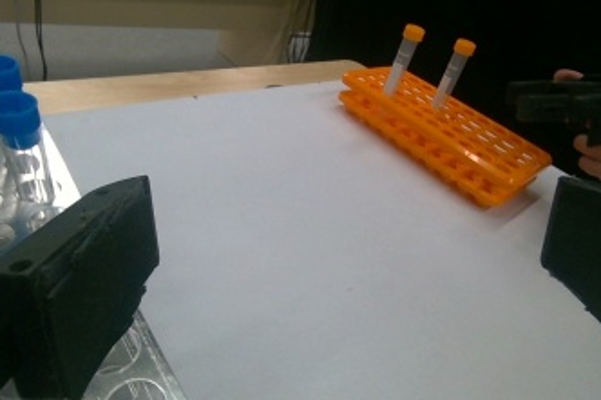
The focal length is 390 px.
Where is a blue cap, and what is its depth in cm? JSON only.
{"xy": [9, 105], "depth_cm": 14.9}
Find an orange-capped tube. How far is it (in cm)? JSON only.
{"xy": [413, 31], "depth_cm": 41.8}
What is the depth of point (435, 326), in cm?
27.7
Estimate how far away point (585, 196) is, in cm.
8.3
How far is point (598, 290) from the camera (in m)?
0.080
